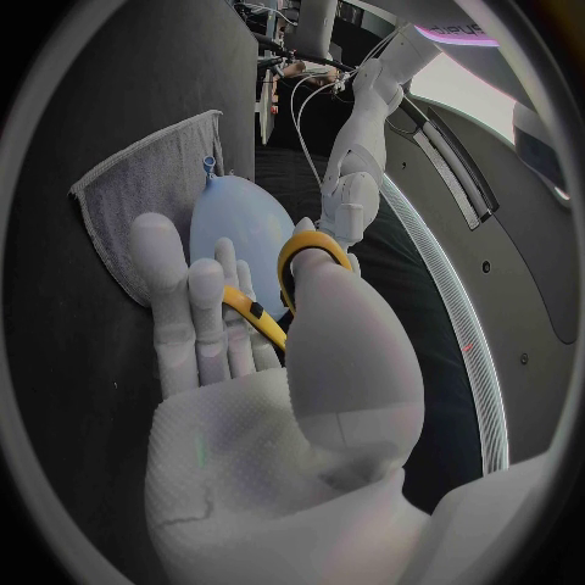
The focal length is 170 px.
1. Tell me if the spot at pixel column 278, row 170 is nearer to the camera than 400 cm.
Yes.
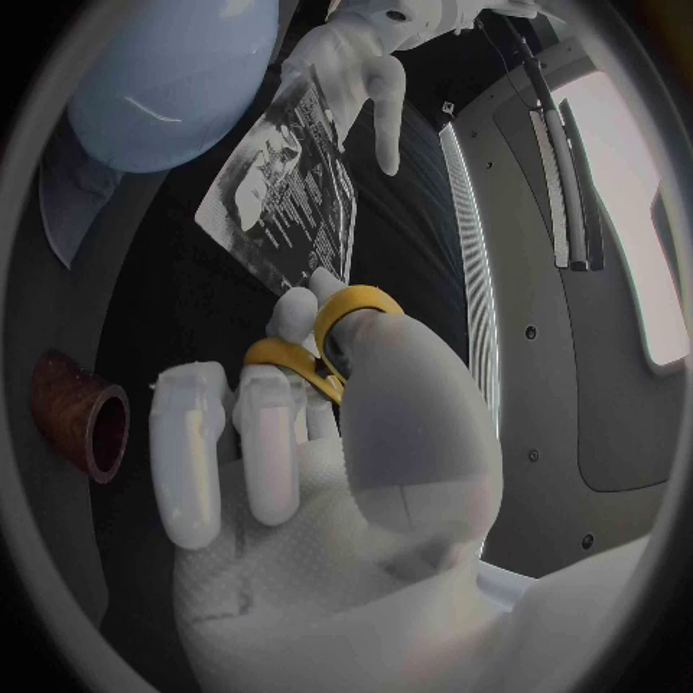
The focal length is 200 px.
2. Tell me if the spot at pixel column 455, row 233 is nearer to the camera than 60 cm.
No.
